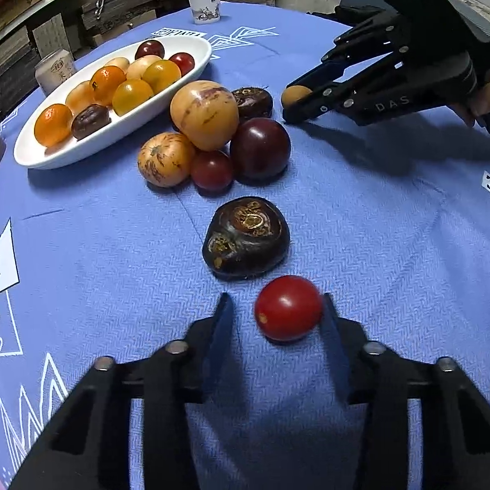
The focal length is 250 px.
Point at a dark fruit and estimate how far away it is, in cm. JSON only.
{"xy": [260, 146], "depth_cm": 14.0}
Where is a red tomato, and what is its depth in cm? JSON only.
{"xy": [288, 307], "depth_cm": 10.3}
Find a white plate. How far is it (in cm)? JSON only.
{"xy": [101, 137], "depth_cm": 14.4}
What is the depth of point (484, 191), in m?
0.162
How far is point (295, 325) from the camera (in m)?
0.103
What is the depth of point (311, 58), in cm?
25.7
